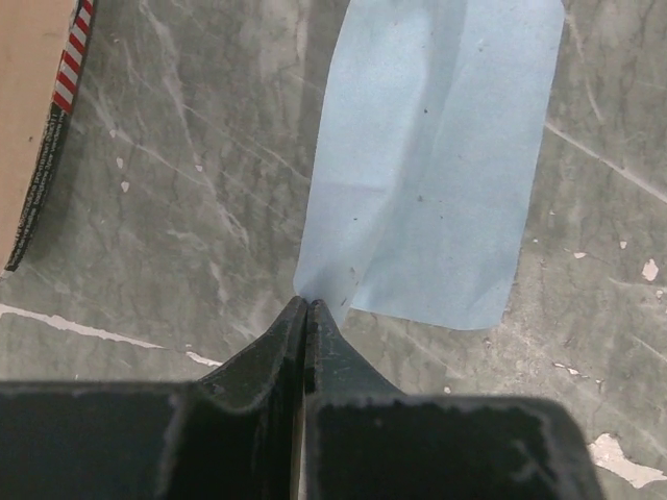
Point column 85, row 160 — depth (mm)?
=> 202 mm
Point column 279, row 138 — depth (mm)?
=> 194 mm
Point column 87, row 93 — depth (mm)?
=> 199 mm
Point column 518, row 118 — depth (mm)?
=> 185 mm
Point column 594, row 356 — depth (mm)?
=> 190 mm
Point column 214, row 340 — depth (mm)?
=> 203 mm
